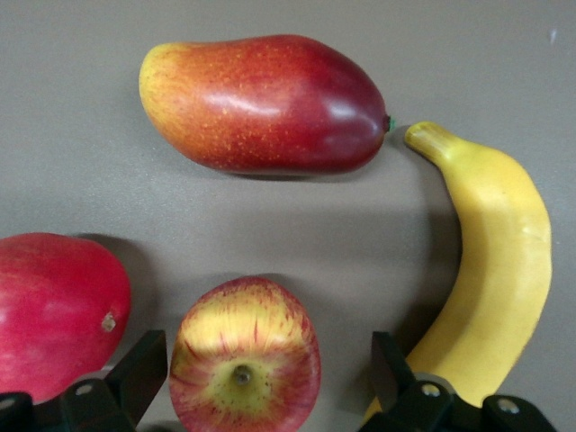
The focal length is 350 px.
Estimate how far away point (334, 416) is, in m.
0.209
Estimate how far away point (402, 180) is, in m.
0.208
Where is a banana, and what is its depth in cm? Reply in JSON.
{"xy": [481, 332], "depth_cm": 17.3}
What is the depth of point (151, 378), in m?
0.135
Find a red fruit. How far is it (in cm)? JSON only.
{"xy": [65, 288], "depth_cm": 14.5}
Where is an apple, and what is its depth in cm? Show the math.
Position in the image: (245, 364)
Endpoints: (173, 354), (319, 354)
Apparent span = 319 - 173 = 146 px
Real span ≈ 6.1 cm
Depth = focal length · real span / apparent span = 350 · 6.1 / 146 = 14.6 cm
